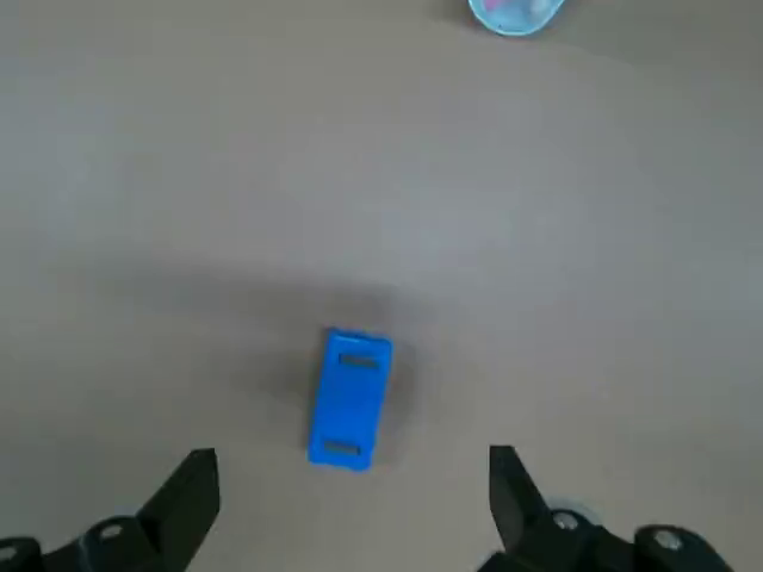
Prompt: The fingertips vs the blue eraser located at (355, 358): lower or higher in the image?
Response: Lower

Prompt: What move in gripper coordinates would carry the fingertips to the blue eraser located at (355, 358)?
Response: 14mm left; 26mm down; 213mm forward

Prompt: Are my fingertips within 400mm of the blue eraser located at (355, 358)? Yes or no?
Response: Yes

